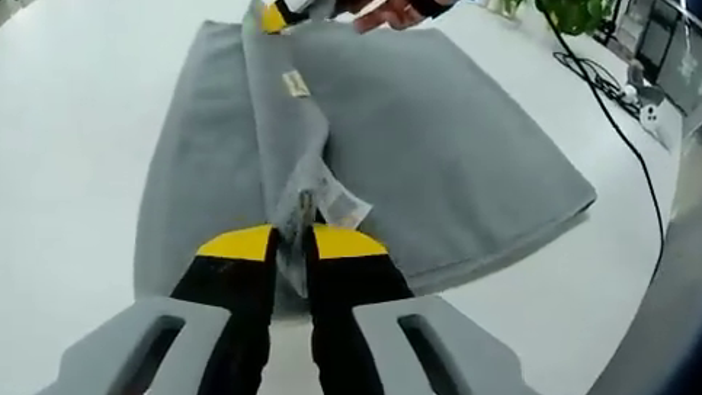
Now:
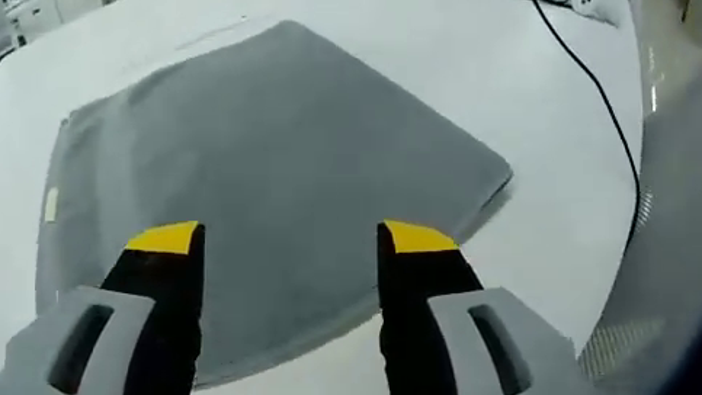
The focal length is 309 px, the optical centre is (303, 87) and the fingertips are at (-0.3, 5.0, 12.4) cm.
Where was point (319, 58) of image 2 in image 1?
[459, 68]
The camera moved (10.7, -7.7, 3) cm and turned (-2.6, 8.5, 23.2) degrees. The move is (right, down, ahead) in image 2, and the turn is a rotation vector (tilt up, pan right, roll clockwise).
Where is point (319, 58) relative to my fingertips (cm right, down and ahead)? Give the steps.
Match in image 1: (459, 68)
Lens distortion: too large to triangulate
Depth ≈ 36.7 cm
Right of the camera = (x − centre x) × depth / focal length = (319 − 303) × 36.7 / 309 = 1.9 cm
Down from the camera = (y − centre y) × depth / focal length = (58 − 87) × 36.7 / 309 = -3.4 cm
Offset = (right, down, depth) − fingertips = (1.9, -3.4, 36.7) − (-0.3, 5.0, 12.4) = (2.2, -8.4, 24.3) cm
Between the fingers? no
